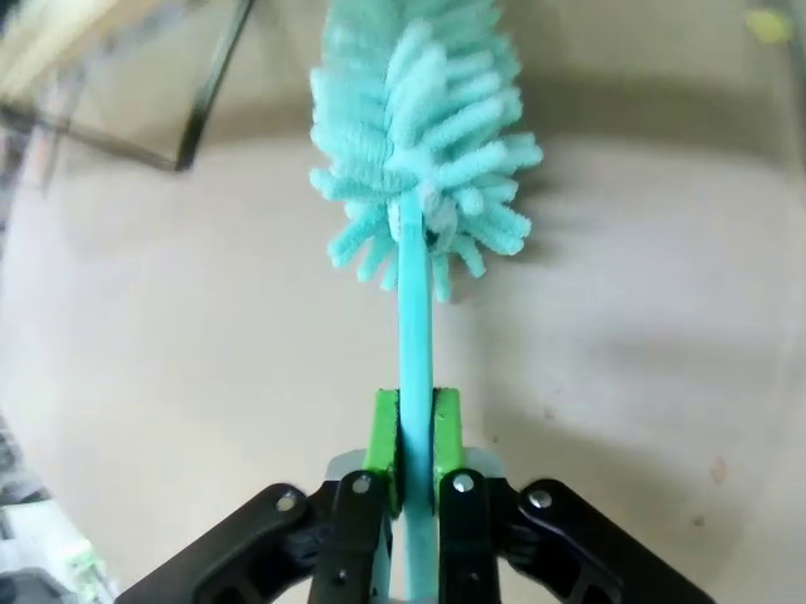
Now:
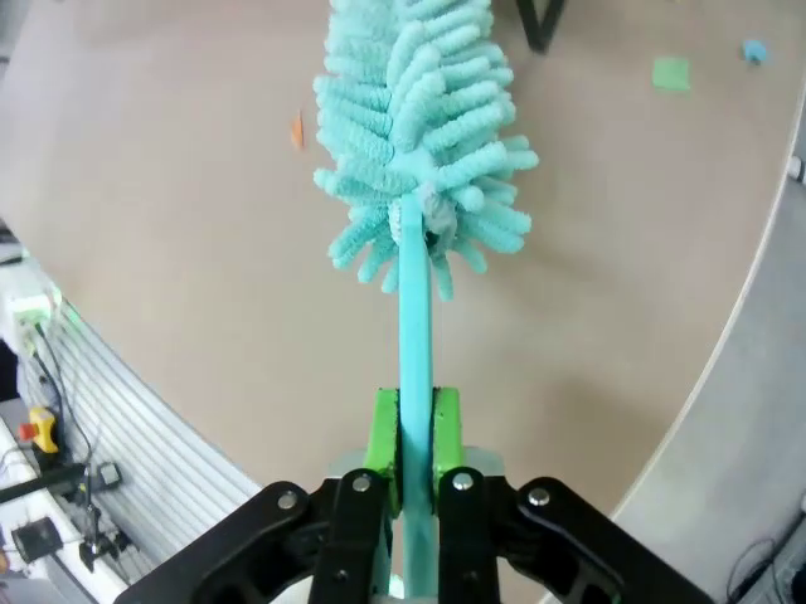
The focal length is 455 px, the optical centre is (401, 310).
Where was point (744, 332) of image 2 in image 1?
out of view
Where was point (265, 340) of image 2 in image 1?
out of view
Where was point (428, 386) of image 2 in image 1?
moved
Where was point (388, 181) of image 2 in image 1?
moved
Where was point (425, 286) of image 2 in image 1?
moved
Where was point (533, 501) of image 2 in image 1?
on the gripper
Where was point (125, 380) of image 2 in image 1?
out of view
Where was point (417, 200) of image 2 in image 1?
moved
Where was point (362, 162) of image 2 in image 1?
moved
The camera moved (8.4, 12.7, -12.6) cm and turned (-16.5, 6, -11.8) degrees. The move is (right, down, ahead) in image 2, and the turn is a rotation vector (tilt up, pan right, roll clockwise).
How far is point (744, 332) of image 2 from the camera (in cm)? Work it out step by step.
Same point in image 1: out of view, so can't triangulate
Depth ≈ 90.7 cm
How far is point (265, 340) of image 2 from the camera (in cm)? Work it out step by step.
Same point in image 1: out of view, so can't triangulate
Depth ≈ 35.8 cm
